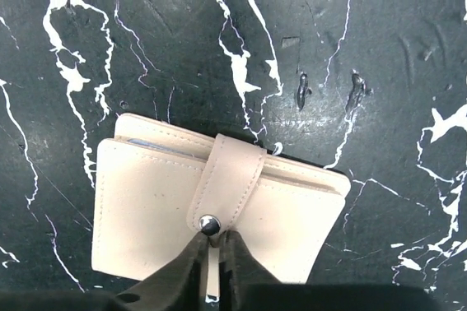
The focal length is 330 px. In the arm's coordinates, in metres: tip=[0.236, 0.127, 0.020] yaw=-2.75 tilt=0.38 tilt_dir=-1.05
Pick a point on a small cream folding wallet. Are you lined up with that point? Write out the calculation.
Small cream folding wallet: at (167, 176)
Spot straight below the gripper: (216, 224)
Error right in the picture ≈ -0.019 m
Error up in the picture ≈ 0.030 m
Picture right, in the arm's axes = (cos(yaw), sin(yaw)) = (cos(-2.75), sin(-2.75)) = (-0.924, -0.382)
Picture up, in the arm's axes = (-sin(yaw), cos(yaw)) = (0.382, -0.924)
Move = error right · picture right + error up · picture up = -0.019 · (-0.924, -0.382) + 0.030 · (0.382, -0.924) = (0.029, -0.020) m
New position = tip + move = (0.236, 0.127) + (0.029, -0.020) = (0.265, 0.107) m
Distance to move = √(0.029² + (-0.020)²) = 0.035 m
Lined up (within 0.02 m)? 0.035 ≥ 0.02, so no
